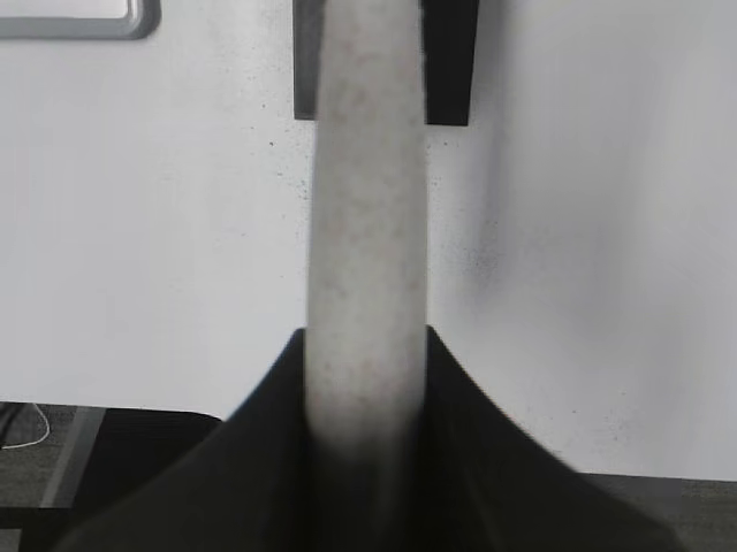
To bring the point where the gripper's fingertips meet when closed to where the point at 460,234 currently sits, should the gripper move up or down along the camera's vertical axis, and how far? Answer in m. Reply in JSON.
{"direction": "up", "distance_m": 0.036}

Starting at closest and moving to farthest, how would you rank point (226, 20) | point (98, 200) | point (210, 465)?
point (210, 465)
point (226, 20)
point (98, 200)

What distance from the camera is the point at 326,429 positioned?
0.269 ft

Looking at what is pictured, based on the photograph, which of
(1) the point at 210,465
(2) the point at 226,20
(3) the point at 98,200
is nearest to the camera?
(1) the point at 210,465

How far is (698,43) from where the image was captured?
0.239 metres

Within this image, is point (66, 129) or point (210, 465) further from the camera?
point (66, 129)

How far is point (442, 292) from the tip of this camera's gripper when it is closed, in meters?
0.166

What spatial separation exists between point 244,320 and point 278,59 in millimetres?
130

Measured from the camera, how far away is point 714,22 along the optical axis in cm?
23.6

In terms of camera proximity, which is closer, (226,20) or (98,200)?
(226,20)

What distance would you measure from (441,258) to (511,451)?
0.204m

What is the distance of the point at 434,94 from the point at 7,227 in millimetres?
218

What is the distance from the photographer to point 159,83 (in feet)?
0.839

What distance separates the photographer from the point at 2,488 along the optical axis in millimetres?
1448

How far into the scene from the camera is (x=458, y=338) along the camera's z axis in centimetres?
29.0

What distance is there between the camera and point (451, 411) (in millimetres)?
85

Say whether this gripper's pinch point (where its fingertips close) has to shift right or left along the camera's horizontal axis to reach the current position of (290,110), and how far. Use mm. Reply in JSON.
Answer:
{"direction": "left", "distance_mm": 35}

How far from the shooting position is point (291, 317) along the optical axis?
0.955 ft

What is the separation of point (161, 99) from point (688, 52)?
0.755 feet

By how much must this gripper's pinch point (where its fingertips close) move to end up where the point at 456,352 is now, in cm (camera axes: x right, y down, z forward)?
(4.6, 2.5, 17.2)

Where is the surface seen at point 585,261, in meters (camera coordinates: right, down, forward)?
(0.103, 0.003, 0.274)

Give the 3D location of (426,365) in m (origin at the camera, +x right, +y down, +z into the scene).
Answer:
(0.010, 0.019, 0.098)

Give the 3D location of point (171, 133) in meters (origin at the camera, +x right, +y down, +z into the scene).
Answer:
(-0.093, -0.056, 0.263)

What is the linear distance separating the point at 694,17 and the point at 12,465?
1.689 meters

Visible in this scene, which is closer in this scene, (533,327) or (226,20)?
(226,20)

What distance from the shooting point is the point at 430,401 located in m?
0.089

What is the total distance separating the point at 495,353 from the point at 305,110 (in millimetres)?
154
